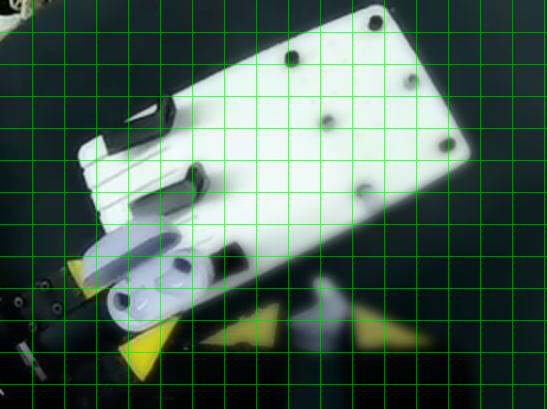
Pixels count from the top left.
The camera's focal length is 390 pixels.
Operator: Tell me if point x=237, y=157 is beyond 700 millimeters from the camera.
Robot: no
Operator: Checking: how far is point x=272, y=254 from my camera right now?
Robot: The camera is 300 millimeters from point x=272, y=254.
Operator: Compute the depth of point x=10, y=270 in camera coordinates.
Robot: Roughly 318 millimeters.
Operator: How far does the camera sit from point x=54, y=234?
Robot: Somewhere near 317 millimeters.
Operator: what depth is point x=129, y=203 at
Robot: 280 millimeters or so.
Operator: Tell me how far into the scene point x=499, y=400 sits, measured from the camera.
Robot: Around 291 millimeters.
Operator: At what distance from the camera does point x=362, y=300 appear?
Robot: About 302 millimeters from the camera.
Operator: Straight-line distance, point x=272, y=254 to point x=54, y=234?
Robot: About 198 millimeters, straight-line.
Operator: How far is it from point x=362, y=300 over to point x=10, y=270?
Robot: Best guess: 327 millimeters.
